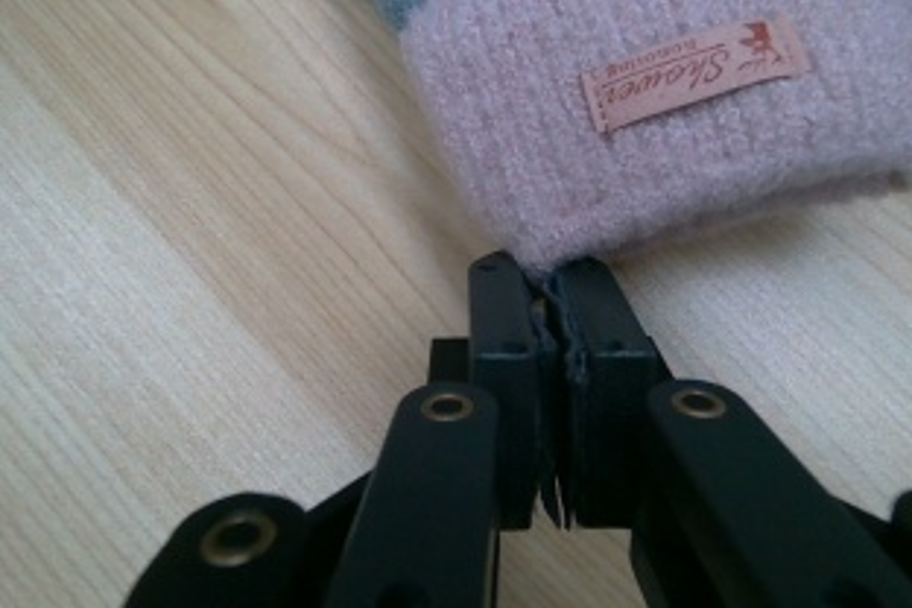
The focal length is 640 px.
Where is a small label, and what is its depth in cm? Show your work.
Location: (735, 57)
Endpoints: (588, 102), (797, 39)
Size in the image = √((797 - 588)² + (102 - 39)²) = 218 px
Physical size ≈ 3.2 cm
Depth = focal length · physical size / size in the image = 640 · 3.2 / 218 = 9.4 cm
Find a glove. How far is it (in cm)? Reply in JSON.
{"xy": [679, 65], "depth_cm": 9.7}
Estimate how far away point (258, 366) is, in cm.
11.2
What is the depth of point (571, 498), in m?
0.08
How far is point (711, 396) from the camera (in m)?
0.07
